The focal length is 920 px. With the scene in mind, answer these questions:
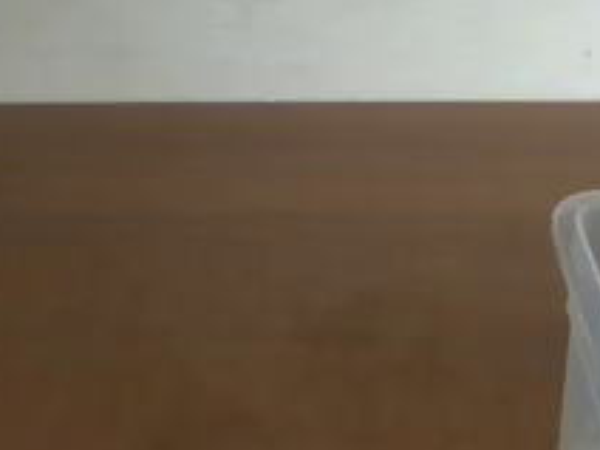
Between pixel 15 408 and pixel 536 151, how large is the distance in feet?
1.14

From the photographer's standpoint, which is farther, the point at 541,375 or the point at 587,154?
the point at 587,154

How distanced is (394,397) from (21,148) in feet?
1.10

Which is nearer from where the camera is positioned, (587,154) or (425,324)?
(425,324)

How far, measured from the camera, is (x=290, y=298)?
44.0 cm

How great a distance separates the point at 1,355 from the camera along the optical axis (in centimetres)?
41.0

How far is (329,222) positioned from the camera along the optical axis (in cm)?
50.1

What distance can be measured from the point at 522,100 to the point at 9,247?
0.36m

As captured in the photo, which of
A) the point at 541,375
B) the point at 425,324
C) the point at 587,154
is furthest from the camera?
the point at 587,154

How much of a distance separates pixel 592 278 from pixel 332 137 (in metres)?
0.35

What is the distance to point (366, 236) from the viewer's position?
0.49 metres

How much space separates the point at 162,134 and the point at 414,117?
0.17 metres

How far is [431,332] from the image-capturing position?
41.5 cm

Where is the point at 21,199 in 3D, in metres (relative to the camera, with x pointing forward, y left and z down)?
(0.536, 0.163, -0.015)

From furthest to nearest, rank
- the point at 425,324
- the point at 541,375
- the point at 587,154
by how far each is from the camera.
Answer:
the point at 587,154 → the point at 425,324 → the point at 541,375

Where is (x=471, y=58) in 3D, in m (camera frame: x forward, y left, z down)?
(0.626, -0.117, -0.114)

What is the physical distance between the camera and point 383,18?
61.7 centimetres

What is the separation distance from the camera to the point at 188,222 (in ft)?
1.66

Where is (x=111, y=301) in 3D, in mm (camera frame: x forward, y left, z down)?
(443, 90, 37)

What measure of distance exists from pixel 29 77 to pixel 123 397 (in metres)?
0.35

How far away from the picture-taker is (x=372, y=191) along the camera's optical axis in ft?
1.75

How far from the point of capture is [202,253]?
0.48 m
